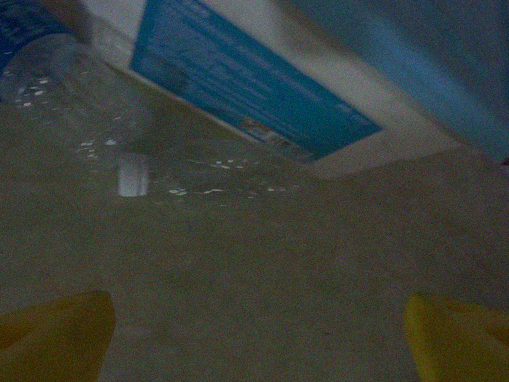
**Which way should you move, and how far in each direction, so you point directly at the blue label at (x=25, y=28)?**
left: 13.4 centimeters and up: 6.7 centimeters

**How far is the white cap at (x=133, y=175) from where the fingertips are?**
about 15.8 centimeters

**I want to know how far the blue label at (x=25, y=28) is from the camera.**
about 17.7 centimeters

